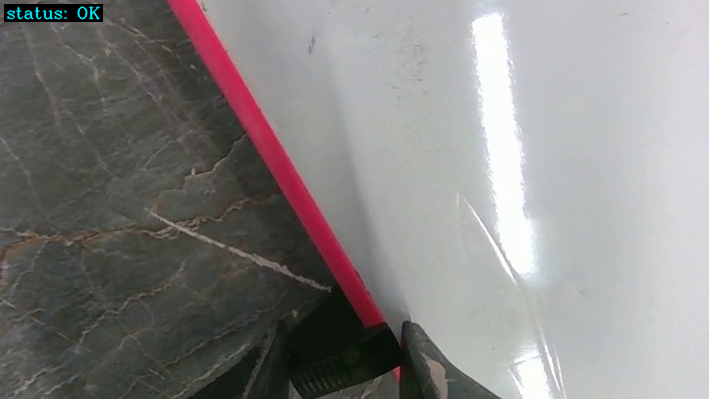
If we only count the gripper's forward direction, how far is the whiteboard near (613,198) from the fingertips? 47 mm
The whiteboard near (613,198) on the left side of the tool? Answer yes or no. no
